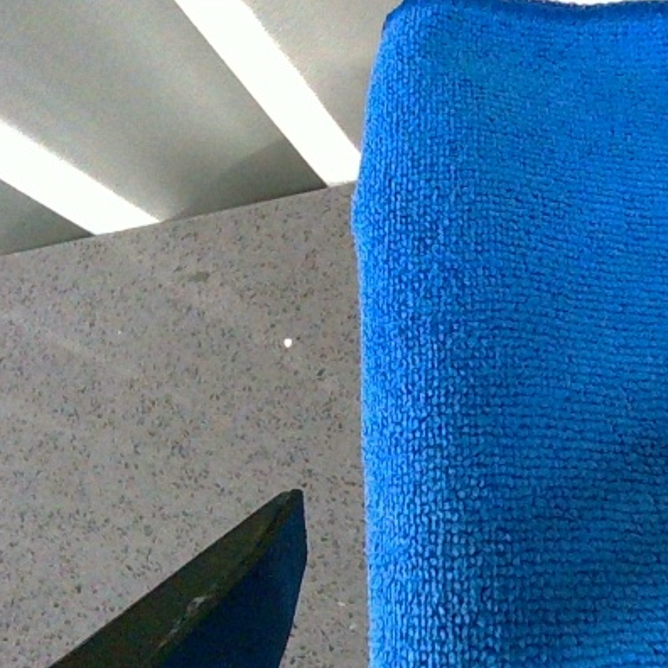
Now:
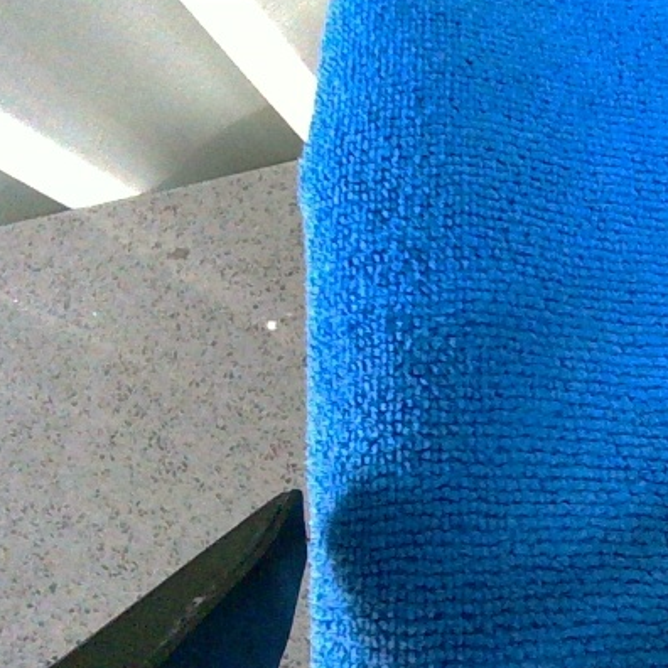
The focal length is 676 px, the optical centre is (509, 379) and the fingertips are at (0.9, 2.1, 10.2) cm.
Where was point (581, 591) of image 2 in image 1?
[588, 537]
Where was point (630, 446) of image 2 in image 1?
[624, 426]
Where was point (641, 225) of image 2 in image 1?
[631, 251]
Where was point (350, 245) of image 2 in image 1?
[399, 266]
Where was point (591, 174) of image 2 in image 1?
[590, 210]
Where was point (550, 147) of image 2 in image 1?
[557, 188]
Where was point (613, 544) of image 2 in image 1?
[612, 501]
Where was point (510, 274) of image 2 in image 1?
[528, 289]
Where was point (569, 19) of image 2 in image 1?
[570, 83]
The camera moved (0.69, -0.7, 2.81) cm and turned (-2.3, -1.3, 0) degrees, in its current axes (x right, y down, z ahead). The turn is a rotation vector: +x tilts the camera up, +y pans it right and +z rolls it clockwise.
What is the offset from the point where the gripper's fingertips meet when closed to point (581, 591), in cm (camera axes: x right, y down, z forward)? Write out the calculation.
Same point in image 1: (588, 537)
Lens distortion: small
With the camera's turn undone = (588, 537) rotated by (2.3, 1.3, 0) degrees = (603, 509)
Shift in y = 509 - 591 = -82 px
Pixels from centre = 509 - 379 = 130 px
Depth = (focal length * move down - pixels from centre * move ahead) / shift = (676 * (-0.7) - 130 * 2.81) / (-82) = (-473.2 - 365.3) / (-82) = -838.5 / (-82) = 10.2 cm
Right of the camera = (x - centre x) * depth / focal length = (581 - 509) * 10.2 / 676 = 1.1 cm
Down from the camera = (y - centre y) * depth / focal length = (591 - 379) * 10.2 / 676 = 3.2 cm
Offset = (right, down, depth) - fingertips = (1.1, 3.2, 10.2) - (0.9, 2.1, 10.2) = (0.2, 1.1, 0.0) cm
Between the fingers? yes
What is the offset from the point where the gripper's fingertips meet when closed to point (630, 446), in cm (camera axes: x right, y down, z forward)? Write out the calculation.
Same point in image 1: (624, 426)
Lens distortion: small
With the camera's turn undone = (624, 426) rotated by (2.3, 1.3, 0) degrees = (640, 399)
Shift in y = 399 - 446 = -47 px
Pixels from centre = 399 - 379 = 20 px
Depth = (focal length * move down - pixels from centre * move ahead) / shift = (676 * (-0.7) - 20 * 2.81) / (-47) = (-473.2 - 56.2) / (-47) = -529.4 / (-47) = 11.3 cm
Right of the camera = (x - centre x) * depth / focal length = (630 - 509) * 11.3 / 676 = 2.0 cm
Down from the camera = (y - centre y) * depth / focal length = (446 - 379) * 11.3 / 676 = 1.1 cm
Offset = (right, down, depth) - fingertips = (2.0, 1.1, 11.3) - (0.9, 2.1, 10.2) = (1.1, -1.0, 1.1) cm
Between the fingers? maybe
